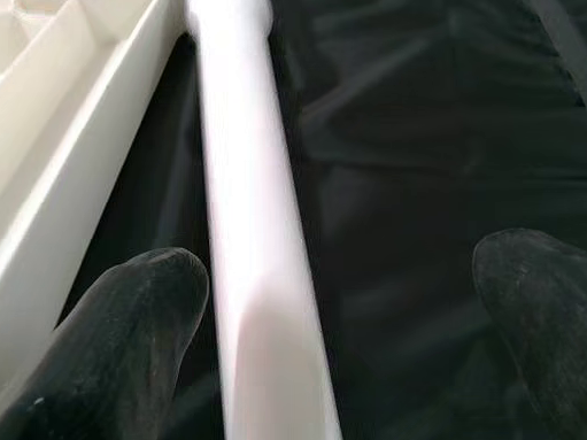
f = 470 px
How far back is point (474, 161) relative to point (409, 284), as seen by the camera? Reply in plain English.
Around 0.054m deeper.
